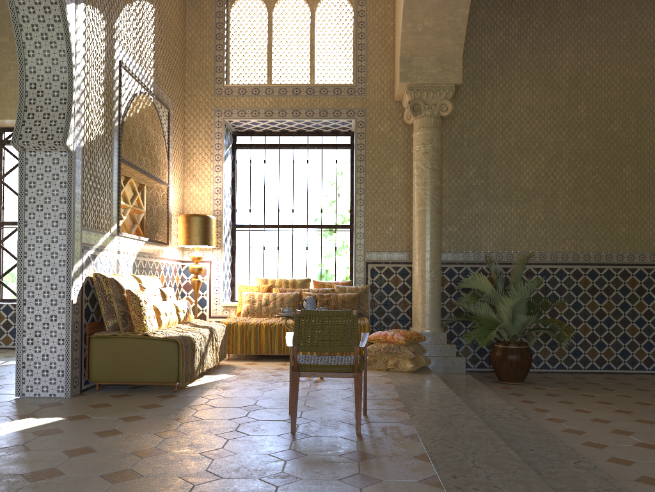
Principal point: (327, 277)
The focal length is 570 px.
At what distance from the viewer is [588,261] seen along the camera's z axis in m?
11.9

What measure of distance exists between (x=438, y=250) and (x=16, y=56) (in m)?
9.98

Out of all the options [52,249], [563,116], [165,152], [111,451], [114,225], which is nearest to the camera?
[111,451]

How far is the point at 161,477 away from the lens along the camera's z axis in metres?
4.24

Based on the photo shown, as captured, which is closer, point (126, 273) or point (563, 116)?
point (126, 273)

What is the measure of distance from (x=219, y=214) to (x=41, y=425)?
23.0 feet

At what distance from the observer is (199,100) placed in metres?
12.2

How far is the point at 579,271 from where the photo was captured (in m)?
11.9

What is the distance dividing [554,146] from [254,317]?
23.6ft

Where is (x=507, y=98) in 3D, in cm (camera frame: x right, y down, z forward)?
(381, -377, 1198)

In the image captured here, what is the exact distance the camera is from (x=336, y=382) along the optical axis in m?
8.41

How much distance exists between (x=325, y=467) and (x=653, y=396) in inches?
290

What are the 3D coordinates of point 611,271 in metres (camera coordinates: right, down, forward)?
(5.95, -0.13, 11.87)

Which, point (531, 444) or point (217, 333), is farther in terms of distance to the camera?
point (217, 333)

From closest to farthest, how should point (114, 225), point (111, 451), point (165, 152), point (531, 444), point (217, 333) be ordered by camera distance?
point (111, 451) < point (531, 444) < point (114, 225) < point (217, 333) < point (165, 152)

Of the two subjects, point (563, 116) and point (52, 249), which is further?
point (563, 116)

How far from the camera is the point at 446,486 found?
162 inches

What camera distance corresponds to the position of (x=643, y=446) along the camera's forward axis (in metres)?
6.48

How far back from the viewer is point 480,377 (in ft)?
36.9

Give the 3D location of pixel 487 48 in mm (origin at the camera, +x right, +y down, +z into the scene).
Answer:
(3381, -4850, 11997)

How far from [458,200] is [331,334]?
729cm

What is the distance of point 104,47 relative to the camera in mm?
8125

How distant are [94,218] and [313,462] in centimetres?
503
